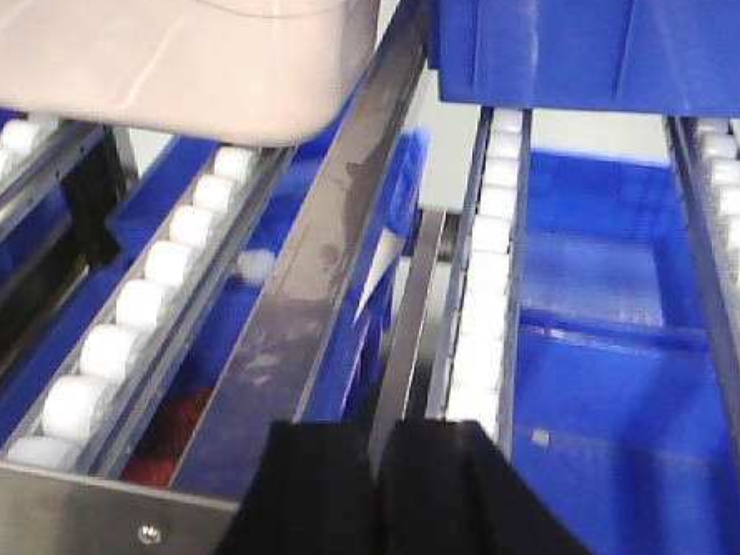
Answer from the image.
1. In this picture, how far from the camera is the bin near (135, 25)? Answer in a sentence.
The range from the camera to the bin near (135, 25) is 47.4 centimeters.
2. Which one is deeper in the image, the surface at (524, 363) or the roller tracks near (488, 299)? Answer in a sentence.
Between the roller tracks near (488, 299) and the surface at (524, 363), the more distant from the lens is the surface at (524, 363).
3. Find the distance between the bin near (135, 25) and the roller tracks near (488, 299). Answer in a sentence.
As the crow flies, the bin near (135, 25) to the roller tracks near (488, 299) is 25.7 centimeters.
4. What's nearer the camera in this picture, the surface at (398, 550) or the surface at (498, 123)? Answer in a sentence.
In the comparison between the surface at (398, 550) and the surface at (498, 123), the closer to the camera is the surface at (398, 550).
